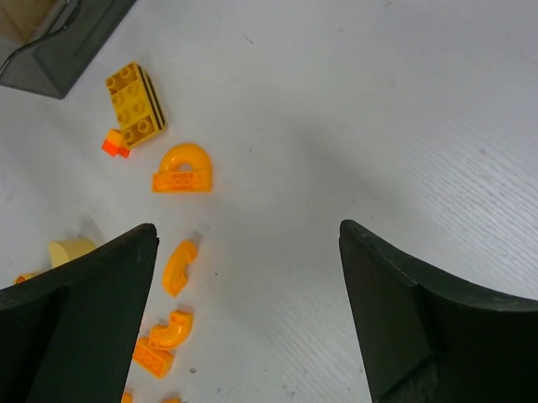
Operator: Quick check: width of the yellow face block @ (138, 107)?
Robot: Roughly 1.4 inches.
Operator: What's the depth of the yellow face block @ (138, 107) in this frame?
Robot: About 11.2 inches from the camera.
